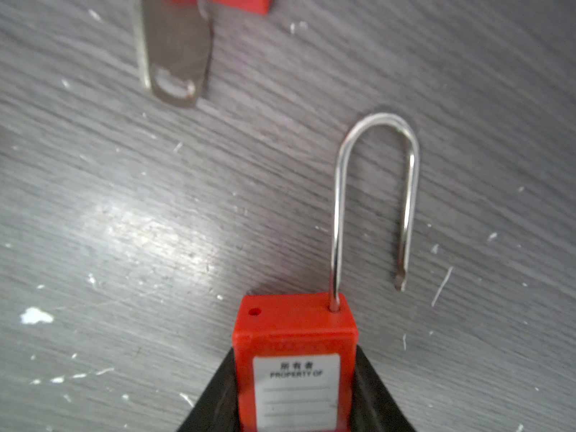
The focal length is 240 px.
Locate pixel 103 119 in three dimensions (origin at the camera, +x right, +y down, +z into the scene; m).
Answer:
(-0.055, -0.027, 0.075)

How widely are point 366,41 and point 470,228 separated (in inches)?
2.74

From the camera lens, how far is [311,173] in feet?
0.262

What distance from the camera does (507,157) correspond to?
0.260 ft

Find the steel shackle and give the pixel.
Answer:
(339,209)

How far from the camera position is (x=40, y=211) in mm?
82

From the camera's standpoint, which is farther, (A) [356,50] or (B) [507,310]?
(B) [507,310]

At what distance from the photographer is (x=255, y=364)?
2.93 inches

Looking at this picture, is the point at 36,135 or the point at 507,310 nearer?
the point at 36,135

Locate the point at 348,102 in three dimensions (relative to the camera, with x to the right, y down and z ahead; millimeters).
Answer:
(19, -33, 74)

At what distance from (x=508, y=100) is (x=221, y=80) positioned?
0.089m

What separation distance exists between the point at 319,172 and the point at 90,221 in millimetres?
78

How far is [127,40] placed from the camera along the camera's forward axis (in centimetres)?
6.9

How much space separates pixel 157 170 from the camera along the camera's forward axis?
3.10 inches

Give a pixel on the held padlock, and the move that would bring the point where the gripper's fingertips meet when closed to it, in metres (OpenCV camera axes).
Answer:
(293,328), offset (0.000, -0.018, -0.019)

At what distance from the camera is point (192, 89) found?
7.2cm

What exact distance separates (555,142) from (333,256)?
3.23 inches

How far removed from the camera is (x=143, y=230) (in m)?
0.084
